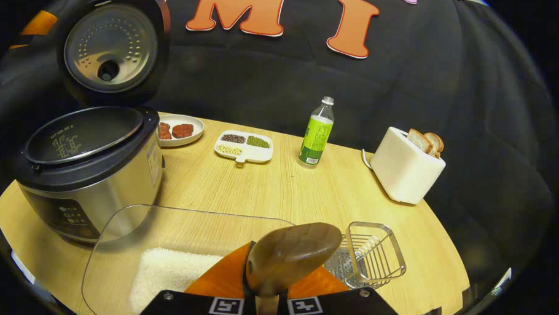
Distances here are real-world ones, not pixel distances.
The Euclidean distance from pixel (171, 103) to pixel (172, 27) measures 14.8 inches.
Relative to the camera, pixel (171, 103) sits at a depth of 28.2 inches.
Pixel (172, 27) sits 20.5 inches from the camera.
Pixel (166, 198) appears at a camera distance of 12.9 inches.
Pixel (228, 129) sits 27.4 inches from the camera.
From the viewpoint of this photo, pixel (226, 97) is 28.0 inches away.
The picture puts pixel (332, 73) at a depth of 25.7 inches.
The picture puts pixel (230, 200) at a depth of 14.4 inches.
